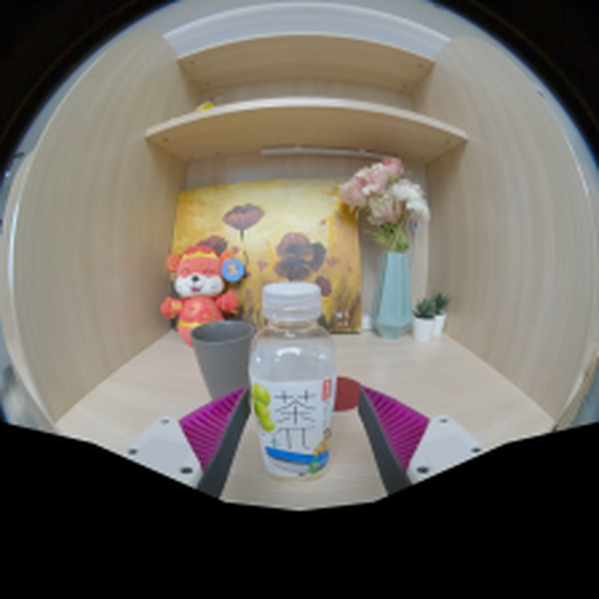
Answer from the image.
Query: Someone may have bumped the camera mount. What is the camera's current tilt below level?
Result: 12 deg
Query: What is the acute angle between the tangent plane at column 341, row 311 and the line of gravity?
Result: 10 deg
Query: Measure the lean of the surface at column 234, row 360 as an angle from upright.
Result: 8 deg
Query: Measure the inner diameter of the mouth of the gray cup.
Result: 83 millimeters
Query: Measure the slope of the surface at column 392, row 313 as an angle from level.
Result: 82 deg
